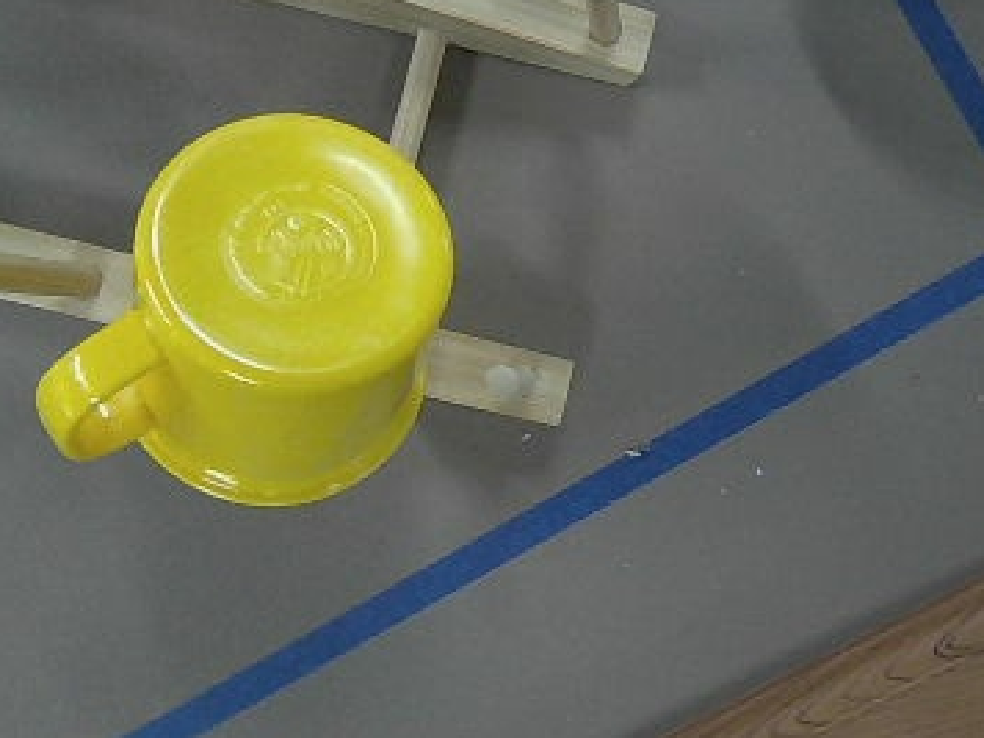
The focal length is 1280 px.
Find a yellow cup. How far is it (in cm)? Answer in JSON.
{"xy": [263, 369], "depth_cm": 25.6}
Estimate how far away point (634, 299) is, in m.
0.370
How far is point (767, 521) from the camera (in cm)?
36.4
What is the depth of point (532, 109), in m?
0.376
